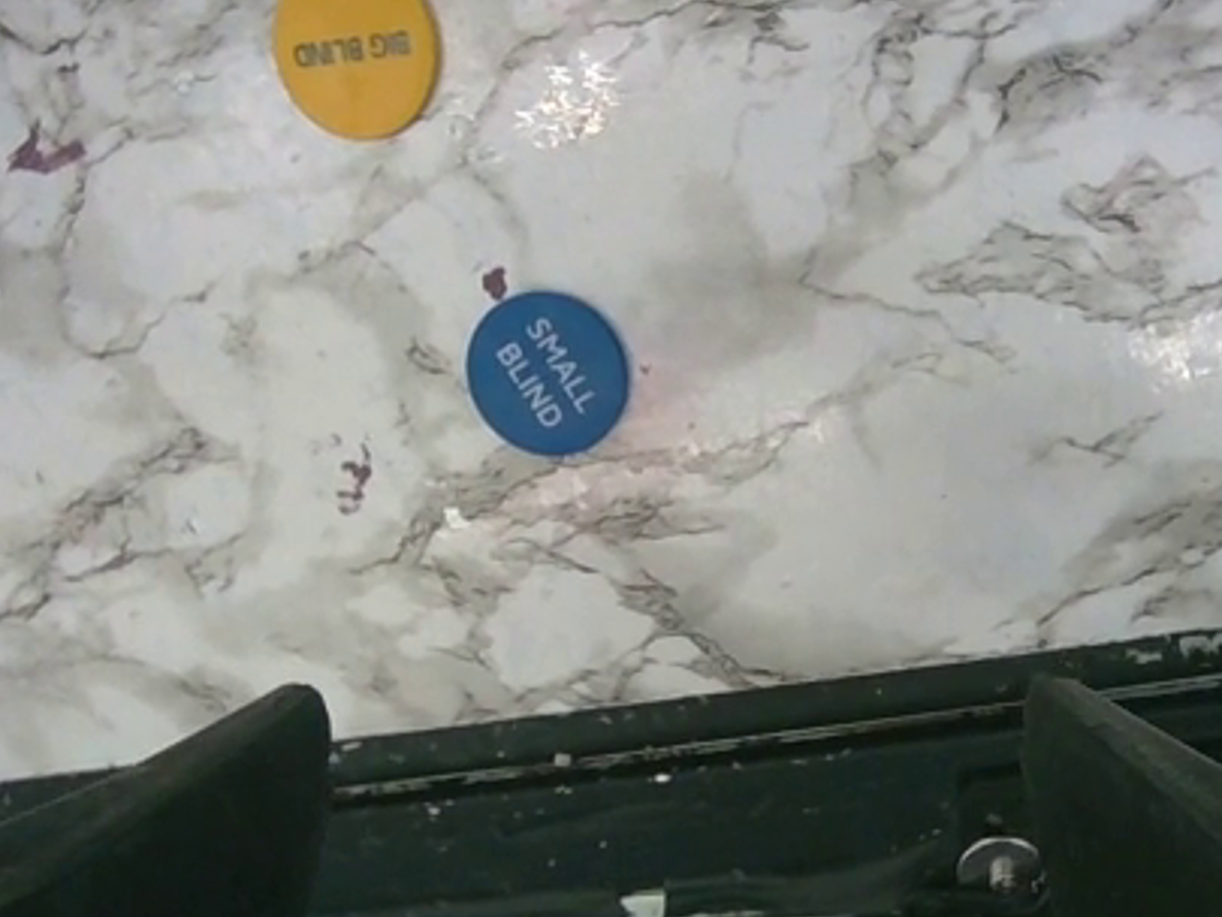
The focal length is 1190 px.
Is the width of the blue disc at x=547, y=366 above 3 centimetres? yes
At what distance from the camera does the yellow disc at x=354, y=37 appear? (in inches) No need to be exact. 13 inches
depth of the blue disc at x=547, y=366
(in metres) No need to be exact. 0.34 metres
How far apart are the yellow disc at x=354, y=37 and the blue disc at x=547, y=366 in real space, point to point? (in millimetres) 102 millimetres
